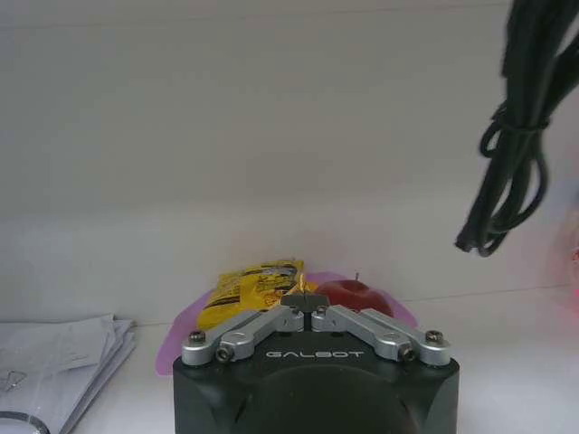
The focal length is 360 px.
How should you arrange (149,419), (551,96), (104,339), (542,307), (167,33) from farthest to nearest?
1. (542,307)
2. (104,339)
3. (167,33)
4. (149,419)
5. (551,96)

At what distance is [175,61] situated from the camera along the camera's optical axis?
346 millimetres

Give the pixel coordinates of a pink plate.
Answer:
(180, 340)

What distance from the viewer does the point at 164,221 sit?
1.285 feet

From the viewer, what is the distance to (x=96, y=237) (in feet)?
1.286

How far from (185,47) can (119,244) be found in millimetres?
221

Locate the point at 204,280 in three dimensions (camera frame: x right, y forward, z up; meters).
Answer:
(-0.095, 0.414, -0.071)

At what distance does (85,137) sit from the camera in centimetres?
36.2

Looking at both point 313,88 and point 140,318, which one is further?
point 140,318

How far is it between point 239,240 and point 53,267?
0.212 meters

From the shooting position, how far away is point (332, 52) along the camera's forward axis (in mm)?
352

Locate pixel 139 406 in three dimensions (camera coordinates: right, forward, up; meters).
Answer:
(-0.125, 0.301, -0.160)

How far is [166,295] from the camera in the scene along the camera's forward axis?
416 mm

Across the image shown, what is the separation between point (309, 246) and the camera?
410 mm

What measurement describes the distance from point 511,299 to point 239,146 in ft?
1.212

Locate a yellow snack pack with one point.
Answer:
(250,287)

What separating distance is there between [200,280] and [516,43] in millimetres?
370

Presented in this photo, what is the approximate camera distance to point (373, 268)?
423 mm

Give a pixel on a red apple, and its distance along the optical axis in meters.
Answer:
[354,294], 0.299 meters

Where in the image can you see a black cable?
(512,136)

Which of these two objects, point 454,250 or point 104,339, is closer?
point 104,339
